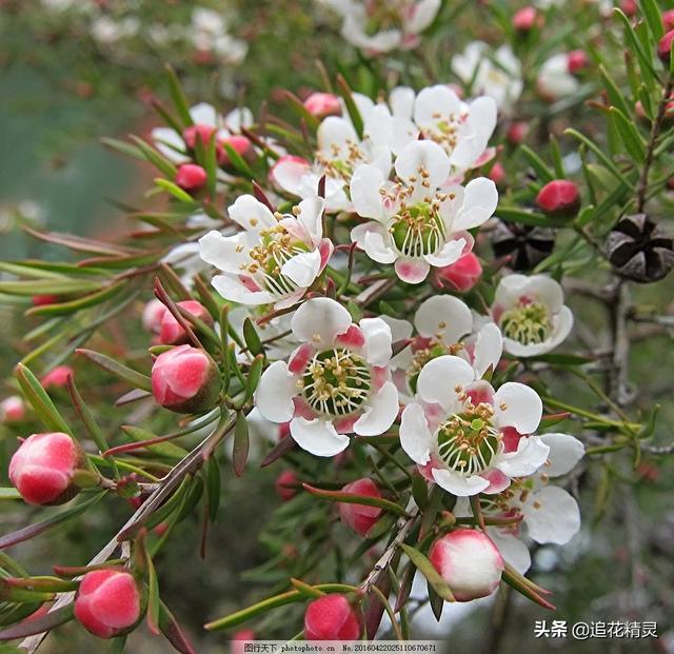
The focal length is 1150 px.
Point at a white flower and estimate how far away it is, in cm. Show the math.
Location: (331, 379)
Edges: (312, 453), (348, 312)
Span in the image = sqrt((348 - 312)**2 + (453 - 312)**2) = 146 px
Real span ~ 1.8 cm
Depth = focal length * real span / span in the image = 1150 * 1.8 / 146 = 14.2 cm
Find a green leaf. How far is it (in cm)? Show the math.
Location: (355, 499)
Edges: (302, 487), (404, 510)
Span in the image = sqrt((404 - 302)**2 + (510 - 487)**2) = 105 px
Real span ~ 1.2 cm
Depth = focal length * real span / span in the image = 1150 * 1.2 / 105 = 13.1 cm
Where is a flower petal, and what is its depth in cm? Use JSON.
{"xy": [276, 393], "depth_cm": 14.3}
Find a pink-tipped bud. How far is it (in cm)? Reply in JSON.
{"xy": [46, 468], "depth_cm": 13.4}
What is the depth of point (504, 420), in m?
0.143
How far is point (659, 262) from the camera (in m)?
0.163
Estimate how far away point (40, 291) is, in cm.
18.3
